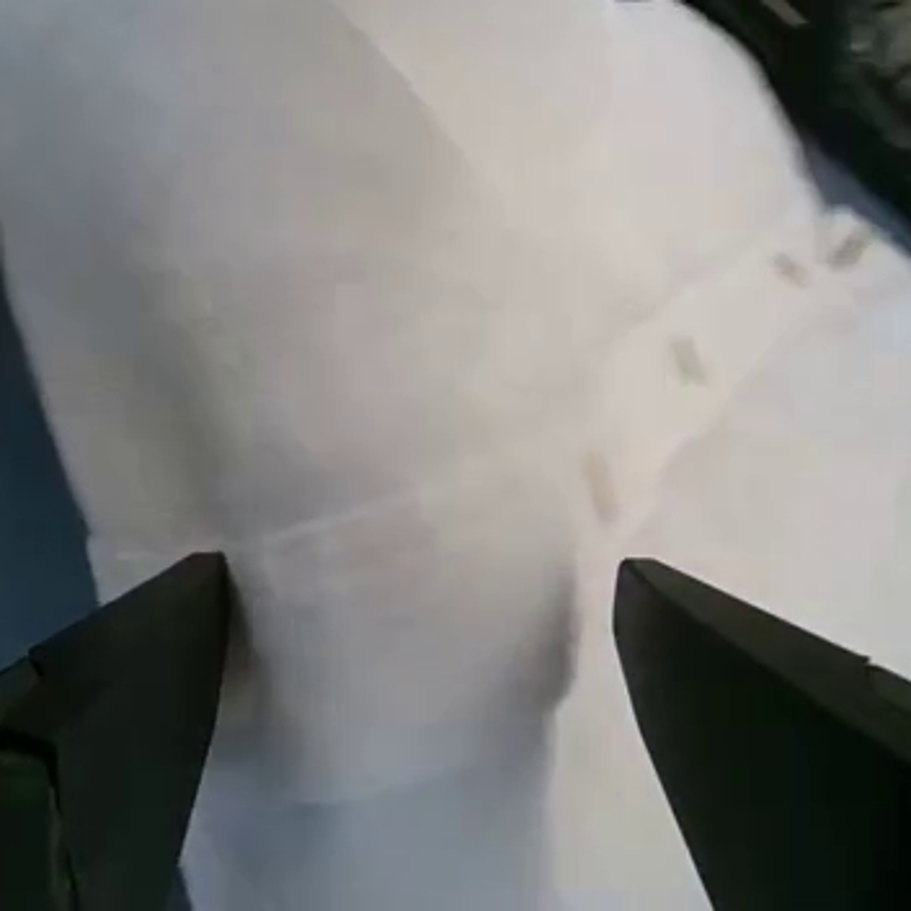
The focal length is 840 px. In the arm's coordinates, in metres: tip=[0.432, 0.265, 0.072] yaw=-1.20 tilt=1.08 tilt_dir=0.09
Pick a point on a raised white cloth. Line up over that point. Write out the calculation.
Raised white cloth: at (388, 447)
Going straight down, the gripper lands at: (400, 605)
Gap right in the picture ~ -0.007 m
Gap up in the picture ~ 0.017 m
Picture right, in the arm's axes = (cos(yaw), sin(yaw)) = (cos(-1.20), sin(-1.20)) = (0.362, -0.932)
Picture up, in the arm's axes = (-sin(yaw), cos(yaw)) = (0.932, 0.362)
Move = gap right * picture right + gap up * picture up = -0.007 * (0.362, -0.932) + 0.017 * (0.932, 0.362) = (0.013, 0.013) m
Target = tip + move = (0.432, 0.265) + (0.013, 0.013) = (0.445, 0.278) m
Distance to move = sqrt(0.013**2 + 0.013**2) = 0.018 m
Lined up to begin with (within 0.02 m)? 0.018 < 0.02, so yes
